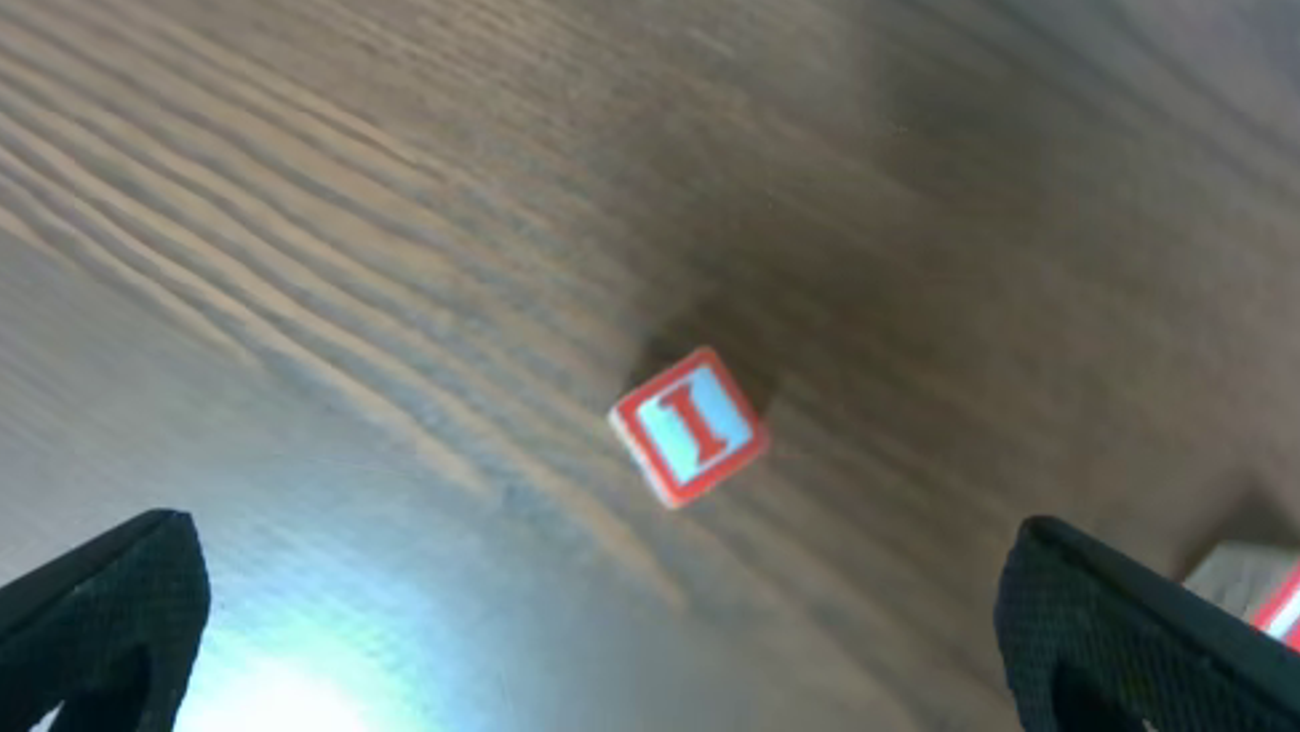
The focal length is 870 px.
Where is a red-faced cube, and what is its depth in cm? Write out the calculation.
Pixel: (684, 420)
Opposite edges: (655, 376), (722, 480)
Size in the image = sqrt((722 - 655)^2 + (480 - 376)^2) = 124 px
Actual size: about 3.0 cm
Distance = focal length * actual size / size in the image = 870 * 3.0 / 124 = 21.0 cm
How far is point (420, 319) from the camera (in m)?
0.255
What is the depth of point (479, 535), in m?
0.242
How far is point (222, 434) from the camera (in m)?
0.246
